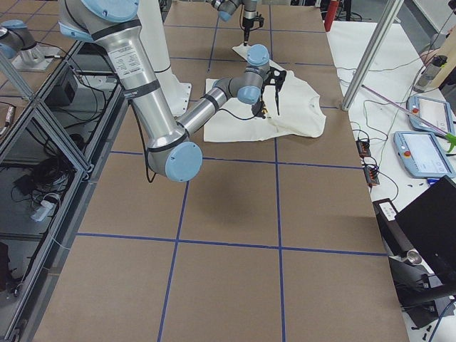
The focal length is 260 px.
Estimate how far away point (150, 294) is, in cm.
91.3
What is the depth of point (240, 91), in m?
0.924
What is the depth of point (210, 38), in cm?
186.4
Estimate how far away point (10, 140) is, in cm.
138.9
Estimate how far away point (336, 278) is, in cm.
94.5
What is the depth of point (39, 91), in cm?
158.7
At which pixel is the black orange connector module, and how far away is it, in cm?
(363, 147), 137.9 cm
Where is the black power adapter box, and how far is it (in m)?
(63, 95), 2.428 m
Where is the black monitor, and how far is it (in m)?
(427, 224), 0.878 m
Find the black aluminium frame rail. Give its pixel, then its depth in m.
(102, 110), 2.454 m
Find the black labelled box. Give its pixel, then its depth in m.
(397, 239), 1.075 m
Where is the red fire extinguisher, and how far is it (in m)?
(331, 12), 2.005 m
